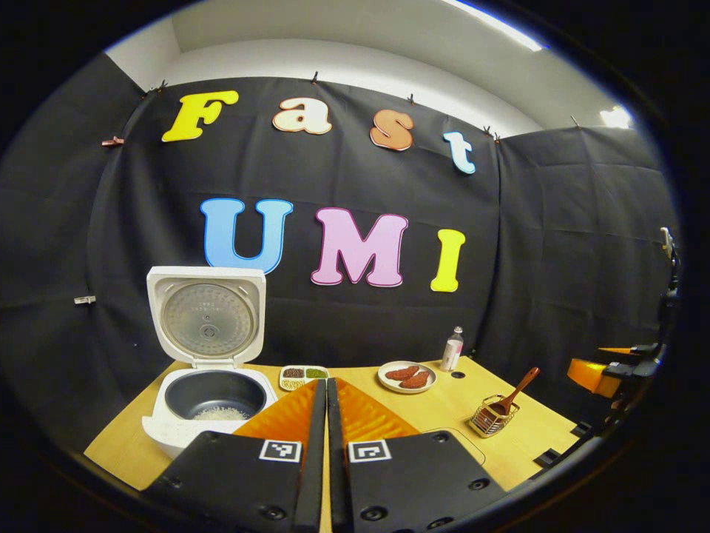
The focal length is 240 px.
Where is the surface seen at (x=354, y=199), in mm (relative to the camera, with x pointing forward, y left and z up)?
(818, -3, 272)

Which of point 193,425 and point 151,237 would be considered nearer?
point 193,425

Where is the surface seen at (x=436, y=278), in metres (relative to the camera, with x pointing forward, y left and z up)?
(0.926, -0.336, -0.055)

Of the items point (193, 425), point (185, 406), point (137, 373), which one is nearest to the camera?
point (193, 425)

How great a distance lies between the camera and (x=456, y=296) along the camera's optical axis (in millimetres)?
969

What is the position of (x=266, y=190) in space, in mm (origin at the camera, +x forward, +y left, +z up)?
(737, 298, 302)

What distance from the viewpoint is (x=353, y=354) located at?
33.97 inches

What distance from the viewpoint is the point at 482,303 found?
3.343 feet

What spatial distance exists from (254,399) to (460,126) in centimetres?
147.8

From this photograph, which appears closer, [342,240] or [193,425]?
[193,425]

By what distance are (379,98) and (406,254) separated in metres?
0.809

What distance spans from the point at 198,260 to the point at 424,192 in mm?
903

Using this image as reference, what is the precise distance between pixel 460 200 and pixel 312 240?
0.678 metres

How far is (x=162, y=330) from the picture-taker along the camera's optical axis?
1.150ft

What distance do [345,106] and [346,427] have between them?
108.4 centimetres

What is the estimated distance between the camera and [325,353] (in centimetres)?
83.1

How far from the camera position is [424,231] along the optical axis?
35.44 inches

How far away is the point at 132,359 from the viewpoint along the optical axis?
563 millimetres

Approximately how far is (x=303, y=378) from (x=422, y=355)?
55.3cm

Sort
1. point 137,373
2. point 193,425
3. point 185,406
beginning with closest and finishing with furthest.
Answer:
point 193,425, point 185,406, point 137,373

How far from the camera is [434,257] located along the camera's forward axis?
0.922 meters

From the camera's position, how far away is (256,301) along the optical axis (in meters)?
0.436
